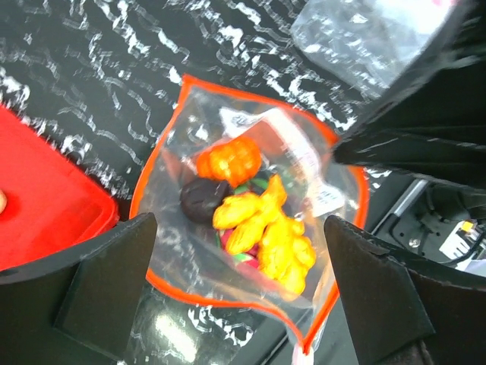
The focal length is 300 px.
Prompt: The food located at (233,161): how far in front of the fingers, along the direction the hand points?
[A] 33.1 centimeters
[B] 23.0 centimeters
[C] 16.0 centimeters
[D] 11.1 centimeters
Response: C

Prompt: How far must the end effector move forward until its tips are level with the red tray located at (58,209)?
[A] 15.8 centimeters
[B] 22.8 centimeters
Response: A

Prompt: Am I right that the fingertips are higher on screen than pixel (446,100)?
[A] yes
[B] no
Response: B

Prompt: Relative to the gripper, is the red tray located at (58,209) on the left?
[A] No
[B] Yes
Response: B

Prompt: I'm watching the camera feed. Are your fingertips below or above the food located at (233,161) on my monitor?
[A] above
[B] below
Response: B

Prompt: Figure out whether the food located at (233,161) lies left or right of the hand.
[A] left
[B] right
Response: A

